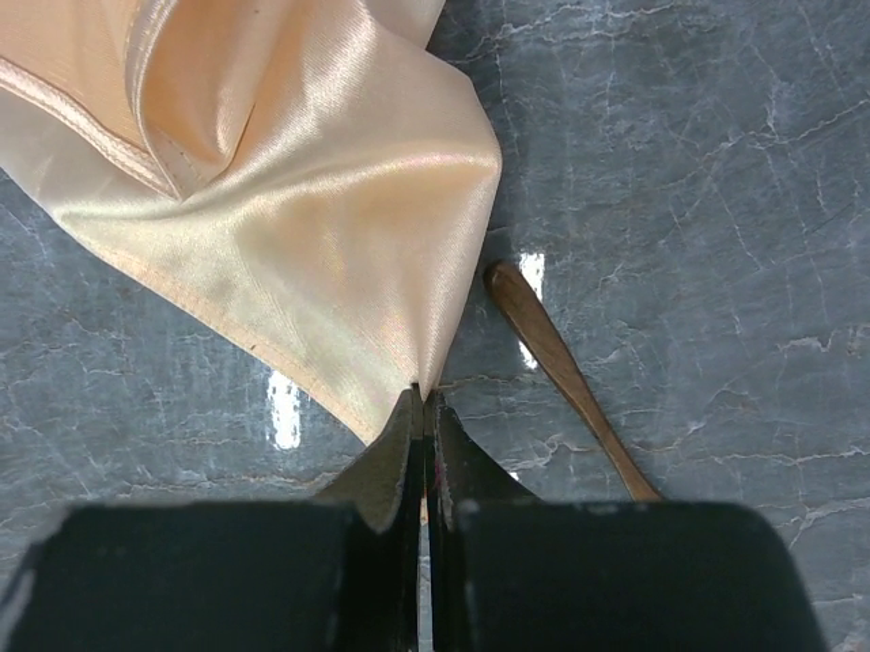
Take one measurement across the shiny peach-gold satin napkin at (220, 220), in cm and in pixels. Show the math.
Real size ~ 13.5 cm
Endpoints: (56, 220), (485, 220)
Size in pixels = 485 - 56 = 429 px
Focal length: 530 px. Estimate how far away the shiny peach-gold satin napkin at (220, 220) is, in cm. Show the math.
Distance from the camera = focal length * real size / size in pixels = 530 * 13.5 / 429 = 16.7 cm
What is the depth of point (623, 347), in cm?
17.2
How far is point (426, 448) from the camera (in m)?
0.10
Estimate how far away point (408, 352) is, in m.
0.16
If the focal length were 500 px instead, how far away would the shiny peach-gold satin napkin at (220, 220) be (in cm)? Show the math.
Distance from the camera = focal length * real size / size in pixels = 500 * 13.5 / 429 = 15.7 cm
